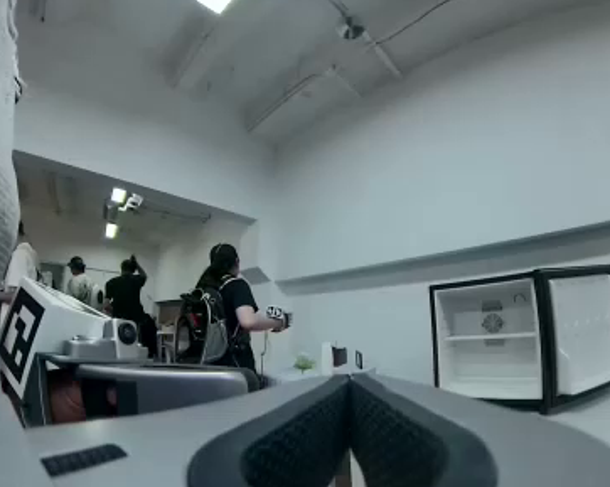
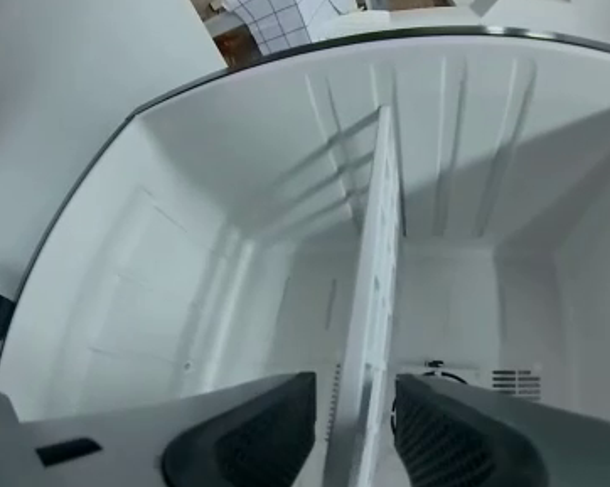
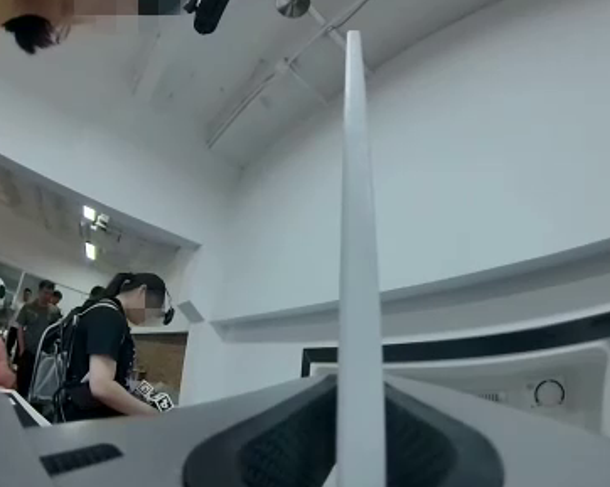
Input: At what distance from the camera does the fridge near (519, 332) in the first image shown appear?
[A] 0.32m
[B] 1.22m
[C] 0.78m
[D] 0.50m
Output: C
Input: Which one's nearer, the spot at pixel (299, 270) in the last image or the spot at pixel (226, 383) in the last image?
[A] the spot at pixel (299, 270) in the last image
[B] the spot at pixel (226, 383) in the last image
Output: A
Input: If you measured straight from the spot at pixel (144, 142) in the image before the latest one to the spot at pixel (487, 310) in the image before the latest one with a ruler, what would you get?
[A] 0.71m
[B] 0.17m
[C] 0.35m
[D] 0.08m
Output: C
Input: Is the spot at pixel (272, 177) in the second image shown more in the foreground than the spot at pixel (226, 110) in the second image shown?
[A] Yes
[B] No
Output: B
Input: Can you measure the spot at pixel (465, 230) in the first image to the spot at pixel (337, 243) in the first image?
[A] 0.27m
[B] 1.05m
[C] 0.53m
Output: B
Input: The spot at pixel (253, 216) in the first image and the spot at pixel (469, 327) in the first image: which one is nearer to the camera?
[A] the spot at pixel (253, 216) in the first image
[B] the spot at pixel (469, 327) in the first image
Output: B
